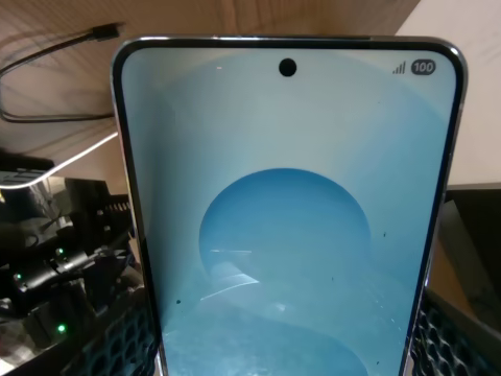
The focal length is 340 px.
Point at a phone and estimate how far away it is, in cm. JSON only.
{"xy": [287, 132], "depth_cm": 6.9}
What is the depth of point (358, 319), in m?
0.086
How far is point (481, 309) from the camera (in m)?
0.966
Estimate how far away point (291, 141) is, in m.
0.070
